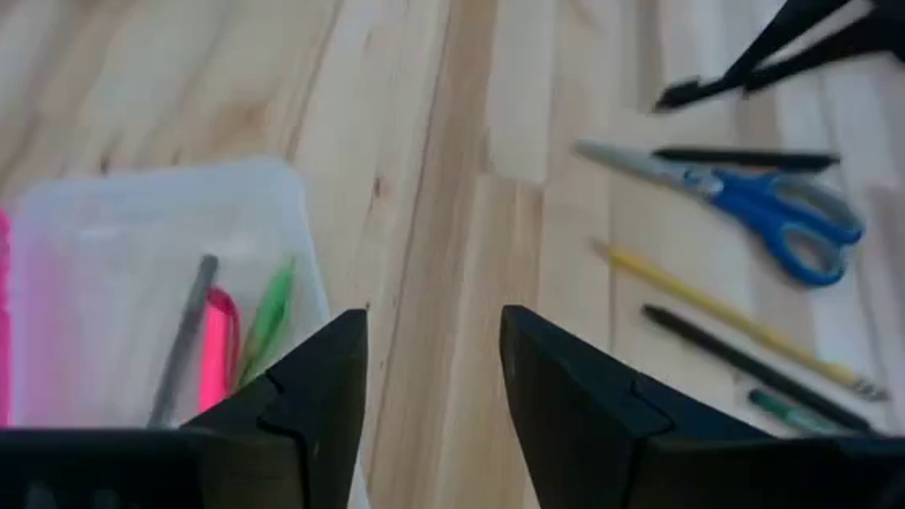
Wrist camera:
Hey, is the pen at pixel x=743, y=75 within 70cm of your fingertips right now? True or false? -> true
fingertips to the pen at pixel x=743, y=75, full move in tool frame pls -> right: 18.4cm, up: 4.4cm and forward: 20.5cm
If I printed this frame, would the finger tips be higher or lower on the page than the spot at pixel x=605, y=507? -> higher
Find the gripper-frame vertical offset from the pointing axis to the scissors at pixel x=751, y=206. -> down: 3.9cm
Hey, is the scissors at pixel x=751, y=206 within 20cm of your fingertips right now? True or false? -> false
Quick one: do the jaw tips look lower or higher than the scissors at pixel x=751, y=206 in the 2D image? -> lower
